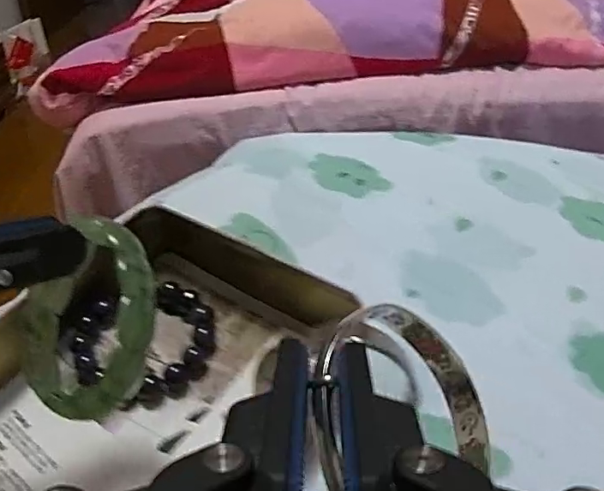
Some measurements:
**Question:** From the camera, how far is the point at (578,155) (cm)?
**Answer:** 38.1 centimeters

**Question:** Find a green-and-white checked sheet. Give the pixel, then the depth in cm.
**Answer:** Can't see any green-and-white checked sheet

